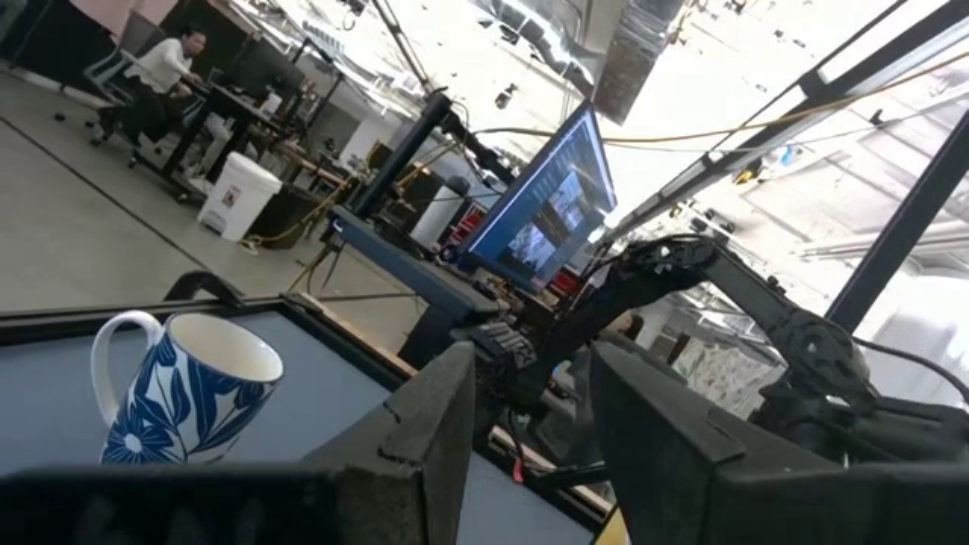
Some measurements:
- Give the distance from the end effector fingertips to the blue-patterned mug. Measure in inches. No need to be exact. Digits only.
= 10
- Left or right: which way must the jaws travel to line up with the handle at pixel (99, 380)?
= left
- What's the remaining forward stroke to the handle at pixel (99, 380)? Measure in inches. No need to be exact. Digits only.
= 7
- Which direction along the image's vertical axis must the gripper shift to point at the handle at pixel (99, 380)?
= down
